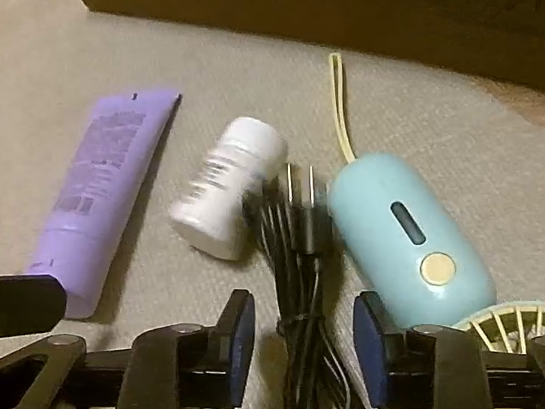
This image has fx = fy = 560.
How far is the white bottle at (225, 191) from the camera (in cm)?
20.1
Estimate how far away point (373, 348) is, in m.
0.106
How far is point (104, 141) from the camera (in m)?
0.230
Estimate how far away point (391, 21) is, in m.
0.219
